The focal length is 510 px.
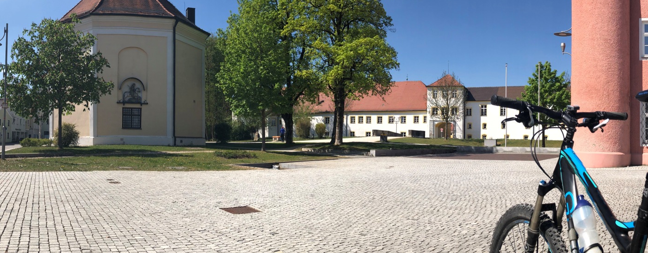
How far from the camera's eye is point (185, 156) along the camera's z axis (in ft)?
75.3

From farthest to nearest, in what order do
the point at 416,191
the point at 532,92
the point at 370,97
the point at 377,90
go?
the point at 370,97, the point at 532,92, the point at 377,90, the point at 416,191

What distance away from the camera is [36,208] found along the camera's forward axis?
8.30m

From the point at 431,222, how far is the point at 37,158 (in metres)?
19.1

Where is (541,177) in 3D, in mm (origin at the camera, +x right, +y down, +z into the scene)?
(5931, 1408, 13679)

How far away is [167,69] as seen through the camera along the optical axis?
35.5m

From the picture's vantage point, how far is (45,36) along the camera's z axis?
25.6 m

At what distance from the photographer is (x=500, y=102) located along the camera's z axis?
265 cm

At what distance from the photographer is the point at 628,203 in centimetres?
839

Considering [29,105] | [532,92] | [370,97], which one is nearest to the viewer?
[29,105]

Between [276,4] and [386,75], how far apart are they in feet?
33.6

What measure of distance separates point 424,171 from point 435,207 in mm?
8492

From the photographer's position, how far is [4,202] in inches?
355

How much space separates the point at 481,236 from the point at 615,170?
453 inches

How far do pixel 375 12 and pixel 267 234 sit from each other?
28.0 meters

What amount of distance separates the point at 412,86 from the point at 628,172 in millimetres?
63980

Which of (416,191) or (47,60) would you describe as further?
(47,60)

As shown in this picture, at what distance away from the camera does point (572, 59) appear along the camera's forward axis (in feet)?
56.5

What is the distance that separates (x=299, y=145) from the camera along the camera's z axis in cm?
3689

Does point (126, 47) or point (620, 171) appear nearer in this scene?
point (620, 171)

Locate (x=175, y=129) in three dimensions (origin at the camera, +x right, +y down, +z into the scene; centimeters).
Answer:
(-1010, 19, 3576)

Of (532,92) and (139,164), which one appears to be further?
(532,92)

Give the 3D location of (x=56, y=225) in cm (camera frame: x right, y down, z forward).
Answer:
(-343, 128, 688)
